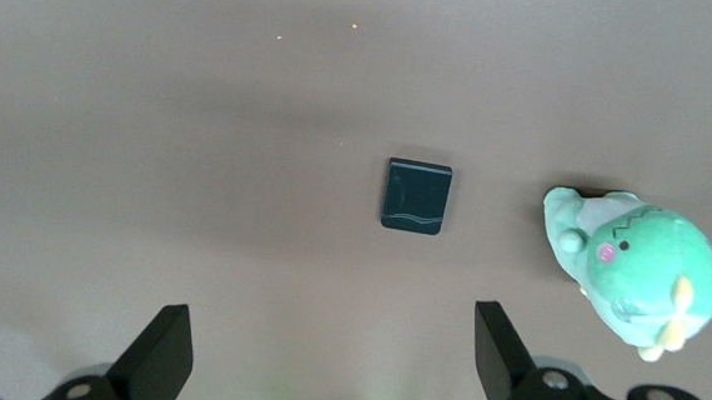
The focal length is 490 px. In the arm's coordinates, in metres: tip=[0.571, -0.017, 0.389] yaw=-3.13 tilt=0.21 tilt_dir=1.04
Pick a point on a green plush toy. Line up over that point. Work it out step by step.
Green plush toy: at (646, 268)
Going straight down, the gripper lands at: (389, 86)
Error right in the image ≈ 0.219 m
Error up in the image ≈ -0.116 m
Image right, in the arm's axes = (cos(yaw), sin(yaw)) = (cos(-3.13), sin(-3.13)) = (-1.000, -0.012)
Image up, in the arm's axes = (-sin(yaw), cos(yaw)) = (0.012, -1.000)
Move = error right × image right + error up × image up = 0.219 × (-1.000, -0.012) + (-0.116) × (0.012, -1.000) = (-0.220, 0.113) m
Target = tip + move = (0.571, -0.017) + (-0.220, 0.113) = (0.351, 0.096) m
Distance to move = √((-0.220)² + 0.113²) = 0.247 m
Already lined up (within 0.02 m)? 0.247 ≥ 0.02, so no
